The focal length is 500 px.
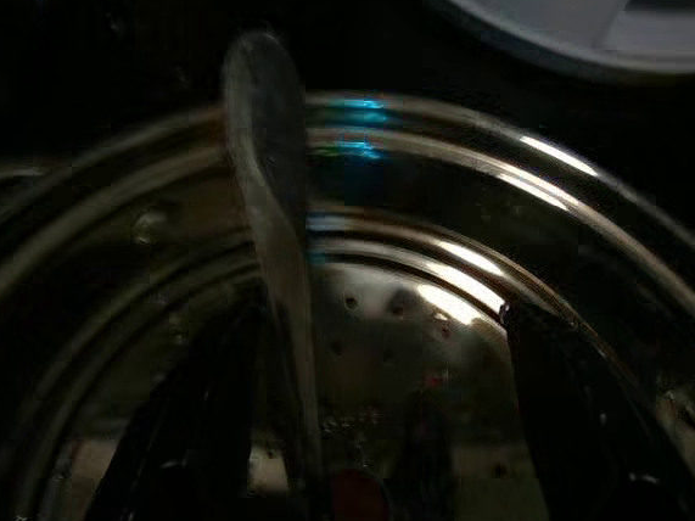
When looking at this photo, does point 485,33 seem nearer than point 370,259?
No

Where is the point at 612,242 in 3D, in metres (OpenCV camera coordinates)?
(0.083, -0.006, 0.154)

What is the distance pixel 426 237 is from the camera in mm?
174

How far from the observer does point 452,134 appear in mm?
157

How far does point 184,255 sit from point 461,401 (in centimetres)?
10.0

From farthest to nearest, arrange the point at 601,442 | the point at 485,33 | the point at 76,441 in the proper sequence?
the point at 485,33, the point at 76,441, the point at 601,442

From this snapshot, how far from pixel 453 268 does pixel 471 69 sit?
0.375 feet

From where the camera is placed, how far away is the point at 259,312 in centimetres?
10.2

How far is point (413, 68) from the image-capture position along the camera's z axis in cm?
23.1

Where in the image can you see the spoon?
[274, 233]

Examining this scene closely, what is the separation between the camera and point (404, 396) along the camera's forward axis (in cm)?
16.0

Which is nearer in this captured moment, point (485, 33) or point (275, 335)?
point (275, 335)

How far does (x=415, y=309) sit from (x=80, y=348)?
4.22 inches

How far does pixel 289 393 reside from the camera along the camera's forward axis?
0.333ft

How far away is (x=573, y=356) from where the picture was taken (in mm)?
83

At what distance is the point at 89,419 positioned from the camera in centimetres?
14.1

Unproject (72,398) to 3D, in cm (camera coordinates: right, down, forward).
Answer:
(-8.0, 4.0, 14.3)

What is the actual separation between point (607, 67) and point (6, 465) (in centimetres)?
27.5
